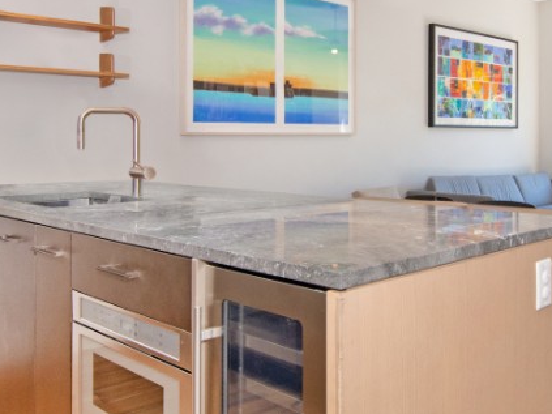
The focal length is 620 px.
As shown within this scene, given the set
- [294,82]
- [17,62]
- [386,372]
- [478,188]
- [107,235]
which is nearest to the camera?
[386,372]

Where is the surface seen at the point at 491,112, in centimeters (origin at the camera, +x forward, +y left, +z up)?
(590, -214, 93)

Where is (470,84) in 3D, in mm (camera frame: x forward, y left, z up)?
(5627, -1849, 1160)

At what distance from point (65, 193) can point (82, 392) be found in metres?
1.29

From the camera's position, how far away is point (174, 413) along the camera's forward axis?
1457 millimetres

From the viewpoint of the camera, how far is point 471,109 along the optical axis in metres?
5.66

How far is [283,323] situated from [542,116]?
6247 mm

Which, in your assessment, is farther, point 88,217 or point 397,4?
point 397,4

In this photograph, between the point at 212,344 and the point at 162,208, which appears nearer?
the point at 212,344

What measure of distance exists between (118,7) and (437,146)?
3034 millimetres

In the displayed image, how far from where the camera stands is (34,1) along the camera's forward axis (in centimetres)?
326

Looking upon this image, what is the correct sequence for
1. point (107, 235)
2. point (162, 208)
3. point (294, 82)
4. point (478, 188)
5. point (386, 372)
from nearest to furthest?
point (386, 372), point (107, 235), point (162, 208), point (294, 82), point (478, 188)

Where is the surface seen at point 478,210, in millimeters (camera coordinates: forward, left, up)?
(1844, -618, -12)

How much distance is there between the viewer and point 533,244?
1.44 meters

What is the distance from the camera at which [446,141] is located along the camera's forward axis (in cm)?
547

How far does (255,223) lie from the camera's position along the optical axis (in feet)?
5.35

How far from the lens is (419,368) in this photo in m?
1.17

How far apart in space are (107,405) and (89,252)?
1.27 feet

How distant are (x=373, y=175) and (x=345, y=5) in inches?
52.0

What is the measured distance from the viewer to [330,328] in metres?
1.03

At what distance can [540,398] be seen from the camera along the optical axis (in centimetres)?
149

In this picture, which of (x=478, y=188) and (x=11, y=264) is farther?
(x=478, y=188)

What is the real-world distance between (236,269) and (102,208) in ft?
3.30
